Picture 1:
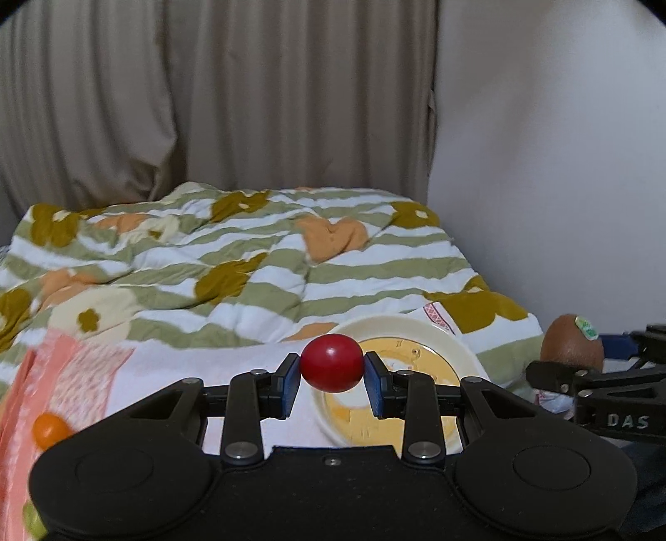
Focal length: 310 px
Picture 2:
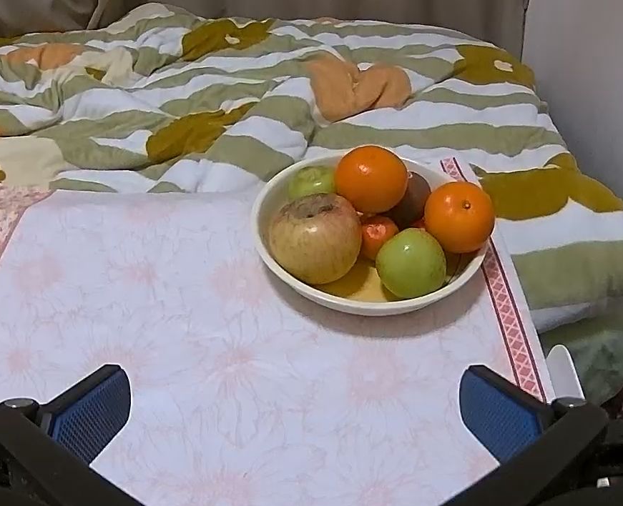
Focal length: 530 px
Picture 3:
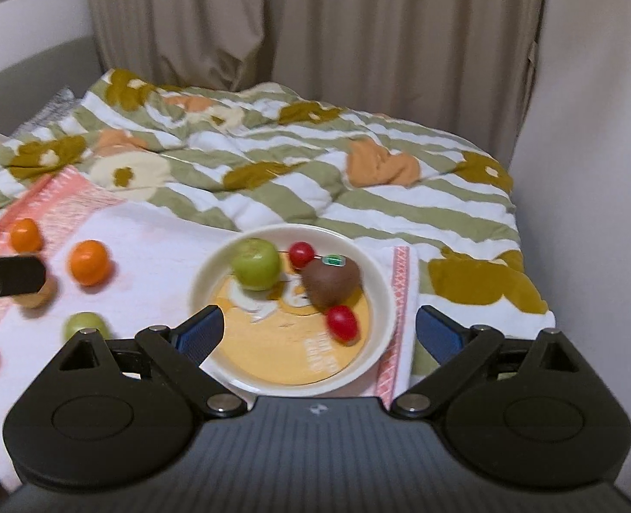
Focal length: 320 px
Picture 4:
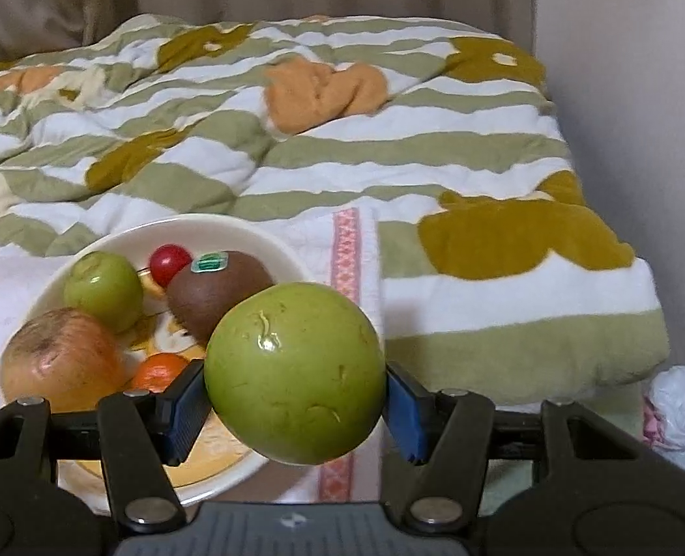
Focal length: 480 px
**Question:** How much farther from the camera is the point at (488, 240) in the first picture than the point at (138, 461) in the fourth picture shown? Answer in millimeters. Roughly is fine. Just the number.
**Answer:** 918

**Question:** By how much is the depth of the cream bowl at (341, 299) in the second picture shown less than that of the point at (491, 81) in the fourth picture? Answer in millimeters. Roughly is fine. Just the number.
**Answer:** 438

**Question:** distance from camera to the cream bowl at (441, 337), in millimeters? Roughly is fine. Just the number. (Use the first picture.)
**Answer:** 374

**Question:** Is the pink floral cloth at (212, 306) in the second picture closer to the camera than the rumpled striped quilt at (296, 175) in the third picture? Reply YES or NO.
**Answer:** YES

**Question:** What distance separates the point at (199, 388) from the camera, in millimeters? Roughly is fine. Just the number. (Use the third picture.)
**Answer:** 64

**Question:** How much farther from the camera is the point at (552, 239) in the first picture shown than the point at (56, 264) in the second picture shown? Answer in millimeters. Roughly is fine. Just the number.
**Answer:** 242

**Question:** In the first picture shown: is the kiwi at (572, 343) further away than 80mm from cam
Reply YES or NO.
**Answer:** YES

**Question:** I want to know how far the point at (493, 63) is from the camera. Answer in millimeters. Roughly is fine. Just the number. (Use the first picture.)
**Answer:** 720

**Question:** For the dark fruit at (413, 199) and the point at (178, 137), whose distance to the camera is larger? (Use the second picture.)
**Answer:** point at (178, 137)

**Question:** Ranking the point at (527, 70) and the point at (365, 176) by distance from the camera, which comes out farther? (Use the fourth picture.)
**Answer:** point at (527, 70)

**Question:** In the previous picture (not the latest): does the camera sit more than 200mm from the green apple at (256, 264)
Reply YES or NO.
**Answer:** YES

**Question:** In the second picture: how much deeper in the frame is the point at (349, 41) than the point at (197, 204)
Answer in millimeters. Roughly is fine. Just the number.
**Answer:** 736

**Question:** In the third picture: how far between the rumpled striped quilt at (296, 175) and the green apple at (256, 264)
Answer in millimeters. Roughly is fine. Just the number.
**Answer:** 489

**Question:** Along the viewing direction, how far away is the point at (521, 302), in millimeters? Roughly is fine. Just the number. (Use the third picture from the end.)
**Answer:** 415

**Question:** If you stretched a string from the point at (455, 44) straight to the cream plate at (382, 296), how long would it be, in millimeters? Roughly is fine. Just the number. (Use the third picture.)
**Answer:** 1197

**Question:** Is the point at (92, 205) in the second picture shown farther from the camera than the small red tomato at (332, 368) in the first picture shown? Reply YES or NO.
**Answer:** YES

